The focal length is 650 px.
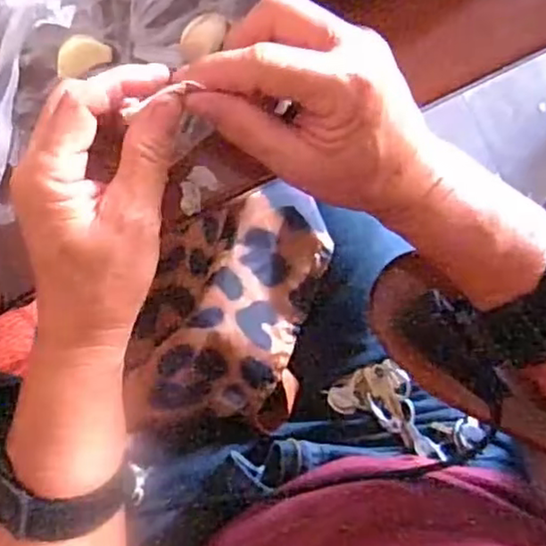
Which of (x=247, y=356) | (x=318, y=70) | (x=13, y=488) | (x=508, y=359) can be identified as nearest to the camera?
(x=318, y=70)

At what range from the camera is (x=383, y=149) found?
0.32 m

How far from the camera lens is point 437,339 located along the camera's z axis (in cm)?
41.6

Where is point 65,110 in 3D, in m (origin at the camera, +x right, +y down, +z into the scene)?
(-0.096, -0.075, 0.287)

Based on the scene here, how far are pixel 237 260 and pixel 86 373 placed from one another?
0.21 metres

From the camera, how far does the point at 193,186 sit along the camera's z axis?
0.37 m

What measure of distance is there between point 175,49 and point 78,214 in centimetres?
13.2

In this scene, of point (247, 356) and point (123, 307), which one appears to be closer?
point (123, 307)

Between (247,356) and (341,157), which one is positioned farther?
(247,356)

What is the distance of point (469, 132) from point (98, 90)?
91.7 centimetres

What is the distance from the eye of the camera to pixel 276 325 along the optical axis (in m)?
0.54

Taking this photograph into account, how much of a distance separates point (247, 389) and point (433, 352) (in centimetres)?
17.1

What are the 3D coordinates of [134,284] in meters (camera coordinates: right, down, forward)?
(-0.068, 0.005, 0.316)

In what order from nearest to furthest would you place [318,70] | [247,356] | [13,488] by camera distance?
1. [318,70]
2. [13,488]
3. [247,356]

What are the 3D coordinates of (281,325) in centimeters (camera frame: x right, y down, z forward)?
(0.6, 4.1, 54.3)

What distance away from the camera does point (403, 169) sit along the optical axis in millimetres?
334

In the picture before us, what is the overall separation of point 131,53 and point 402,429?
0.36 metres

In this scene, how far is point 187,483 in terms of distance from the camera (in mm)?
549

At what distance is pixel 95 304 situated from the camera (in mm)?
311

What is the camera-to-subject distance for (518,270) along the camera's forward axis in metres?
0.35

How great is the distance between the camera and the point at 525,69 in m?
1.09

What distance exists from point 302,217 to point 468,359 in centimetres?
18.0

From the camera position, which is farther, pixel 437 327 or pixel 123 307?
pixel 437 327
